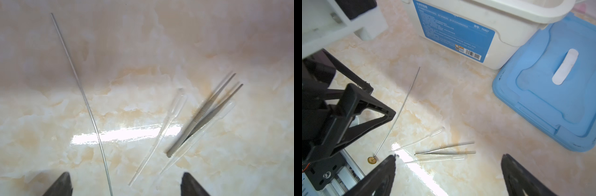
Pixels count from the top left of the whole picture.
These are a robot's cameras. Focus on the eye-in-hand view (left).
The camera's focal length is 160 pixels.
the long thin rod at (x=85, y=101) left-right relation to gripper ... left
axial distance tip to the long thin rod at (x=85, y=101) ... 4.0 in
